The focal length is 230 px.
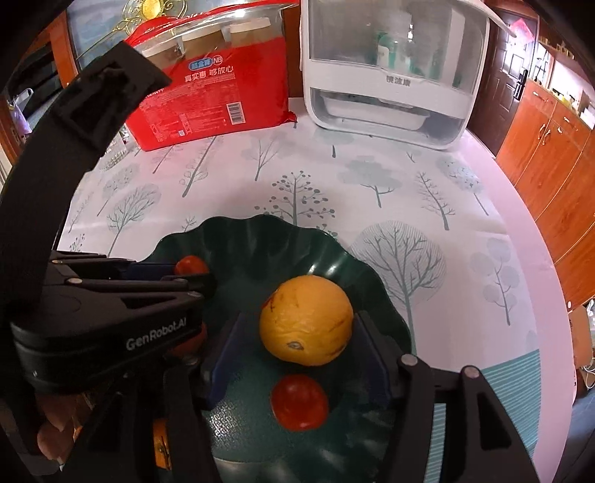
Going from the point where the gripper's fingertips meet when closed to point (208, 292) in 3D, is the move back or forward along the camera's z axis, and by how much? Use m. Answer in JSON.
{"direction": "forward", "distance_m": 0.023}

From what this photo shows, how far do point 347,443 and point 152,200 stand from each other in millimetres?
322

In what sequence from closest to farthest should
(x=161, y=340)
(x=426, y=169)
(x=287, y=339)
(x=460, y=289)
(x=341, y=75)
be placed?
(x=161, y=340) → (x=287, y=339) → (x=460, y=289) → (x=341, y=75) → (x=426, y=169)

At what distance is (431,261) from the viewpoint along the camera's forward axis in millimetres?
184

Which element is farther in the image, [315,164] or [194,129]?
[194,129]

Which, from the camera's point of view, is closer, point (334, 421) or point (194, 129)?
point (334, 421)

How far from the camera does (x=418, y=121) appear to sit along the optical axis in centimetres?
26.3

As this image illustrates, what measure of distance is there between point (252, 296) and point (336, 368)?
0.080 meters

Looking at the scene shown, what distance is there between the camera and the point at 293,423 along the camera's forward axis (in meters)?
0.102

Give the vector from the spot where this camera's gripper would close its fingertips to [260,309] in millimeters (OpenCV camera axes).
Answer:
(-29, 3, 31)

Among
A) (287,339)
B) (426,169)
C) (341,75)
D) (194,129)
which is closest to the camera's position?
(287,339)

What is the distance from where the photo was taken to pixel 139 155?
0.326m

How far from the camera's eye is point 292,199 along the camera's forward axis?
0.228 metres

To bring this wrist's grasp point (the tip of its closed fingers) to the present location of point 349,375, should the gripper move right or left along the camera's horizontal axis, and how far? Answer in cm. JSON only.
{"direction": "right", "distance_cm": 3.2}

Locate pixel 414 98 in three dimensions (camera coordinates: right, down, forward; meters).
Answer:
(0.150, -0.203, 0.212)

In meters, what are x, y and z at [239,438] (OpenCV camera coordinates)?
(-0.039, 0.122, 0.111)

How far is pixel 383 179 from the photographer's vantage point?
0.243 metres

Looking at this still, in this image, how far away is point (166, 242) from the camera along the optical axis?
0.571 feet

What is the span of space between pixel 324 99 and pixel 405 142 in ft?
0.462

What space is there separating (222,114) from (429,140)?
1.061 feet

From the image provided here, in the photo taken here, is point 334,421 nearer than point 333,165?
Yes

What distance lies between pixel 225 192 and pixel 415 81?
0.275 m

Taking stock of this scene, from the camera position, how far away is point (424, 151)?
282 mm

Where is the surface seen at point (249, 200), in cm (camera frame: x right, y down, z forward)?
(-5.2, -5.8, 23.2)

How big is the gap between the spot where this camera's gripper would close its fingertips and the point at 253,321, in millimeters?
44

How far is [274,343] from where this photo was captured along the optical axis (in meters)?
0.102

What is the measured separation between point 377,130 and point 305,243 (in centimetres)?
24.5
